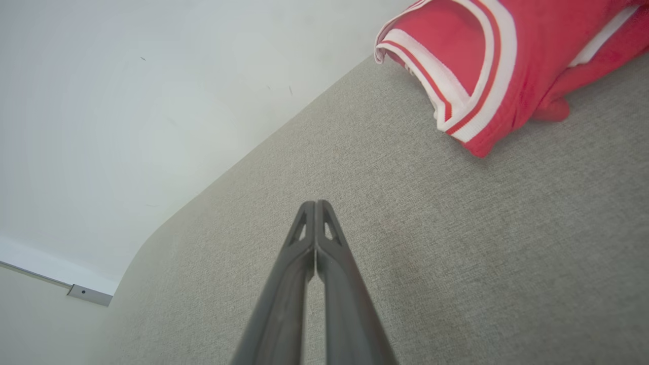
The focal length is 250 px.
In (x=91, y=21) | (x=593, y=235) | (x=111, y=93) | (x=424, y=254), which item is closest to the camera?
(x=593, y=235)

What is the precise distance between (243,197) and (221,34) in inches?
13.68

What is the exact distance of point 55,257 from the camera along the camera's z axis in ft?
2.753

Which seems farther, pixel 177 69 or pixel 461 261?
pixel 177 69

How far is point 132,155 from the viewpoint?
0.616 m

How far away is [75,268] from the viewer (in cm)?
88.7

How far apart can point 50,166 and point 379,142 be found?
33.85 inches

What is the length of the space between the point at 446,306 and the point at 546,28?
0.153m

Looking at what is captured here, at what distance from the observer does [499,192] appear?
0.460 feet

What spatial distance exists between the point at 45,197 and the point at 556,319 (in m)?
1.070

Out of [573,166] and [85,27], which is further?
[85,27]

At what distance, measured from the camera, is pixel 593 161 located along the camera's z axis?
4.71 inches

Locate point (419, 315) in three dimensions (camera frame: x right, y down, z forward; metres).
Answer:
(0.052, 0.063, 0.135)

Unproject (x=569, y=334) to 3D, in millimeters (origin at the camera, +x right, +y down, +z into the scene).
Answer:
(102, 56, 97)

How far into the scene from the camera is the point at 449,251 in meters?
0.141

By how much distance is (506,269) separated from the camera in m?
0.121

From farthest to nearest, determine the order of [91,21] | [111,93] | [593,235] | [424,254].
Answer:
[111,93] → [91,21] → [424,254] → [593,235]

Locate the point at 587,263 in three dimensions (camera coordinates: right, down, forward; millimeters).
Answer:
(116, 28, 104)

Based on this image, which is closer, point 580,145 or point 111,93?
point 580,145

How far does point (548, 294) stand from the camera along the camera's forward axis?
0.107 metres

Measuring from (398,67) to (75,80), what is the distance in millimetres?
648

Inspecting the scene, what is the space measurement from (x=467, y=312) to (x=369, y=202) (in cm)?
9.6

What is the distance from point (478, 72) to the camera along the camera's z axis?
14.6 centimetres
